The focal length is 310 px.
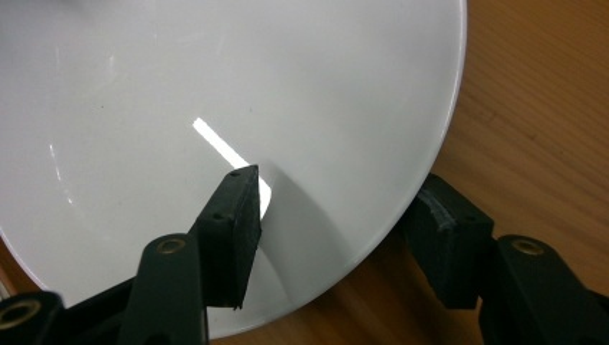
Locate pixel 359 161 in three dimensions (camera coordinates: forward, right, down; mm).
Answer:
(87, 15, -3)

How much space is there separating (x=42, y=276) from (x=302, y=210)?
101mm

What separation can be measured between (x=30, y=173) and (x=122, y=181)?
0.045 metres

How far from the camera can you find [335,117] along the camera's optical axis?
9.1 centimetres

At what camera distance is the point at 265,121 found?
0.099 metres

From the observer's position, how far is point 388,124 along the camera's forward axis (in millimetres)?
85

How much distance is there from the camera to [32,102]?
13.1 cm

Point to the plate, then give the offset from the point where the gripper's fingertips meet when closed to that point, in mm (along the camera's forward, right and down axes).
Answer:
[217,79], offset (-4, -39, -39)

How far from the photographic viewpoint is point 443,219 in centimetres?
7.0

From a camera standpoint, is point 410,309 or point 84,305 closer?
point 84,305

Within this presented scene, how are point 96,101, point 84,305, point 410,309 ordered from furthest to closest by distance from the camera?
point 96,101 > point 410,309 > point 84,305

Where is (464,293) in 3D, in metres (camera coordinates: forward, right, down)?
(0.070, 0.036, 0.027)

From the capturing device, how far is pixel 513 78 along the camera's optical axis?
0.110 metres

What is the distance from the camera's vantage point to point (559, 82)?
10.7 centimetres

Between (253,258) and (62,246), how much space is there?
82mm

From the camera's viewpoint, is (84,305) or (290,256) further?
(290,256)

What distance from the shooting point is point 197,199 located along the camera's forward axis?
0.330ft

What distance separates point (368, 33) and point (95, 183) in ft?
0.361
